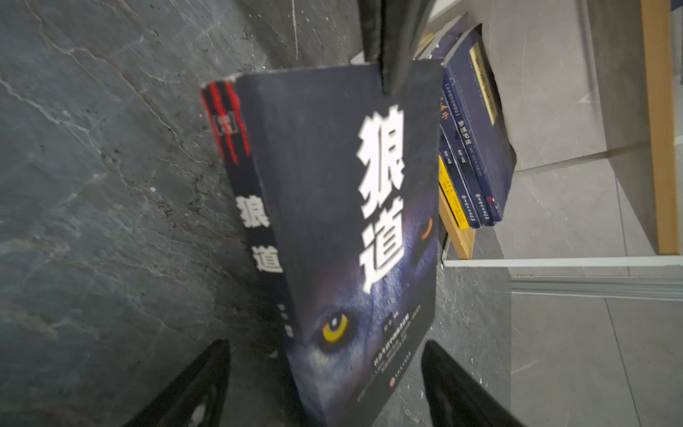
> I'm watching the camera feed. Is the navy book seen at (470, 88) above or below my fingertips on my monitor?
above
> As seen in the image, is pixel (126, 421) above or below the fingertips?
below
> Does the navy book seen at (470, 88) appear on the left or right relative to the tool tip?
right
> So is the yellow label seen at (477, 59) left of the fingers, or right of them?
right
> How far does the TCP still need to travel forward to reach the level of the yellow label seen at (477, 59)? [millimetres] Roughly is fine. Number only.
266
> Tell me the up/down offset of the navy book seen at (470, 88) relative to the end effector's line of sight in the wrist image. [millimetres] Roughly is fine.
up 86
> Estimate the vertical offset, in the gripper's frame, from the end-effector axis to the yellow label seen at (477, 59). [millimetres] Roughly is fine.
up 114
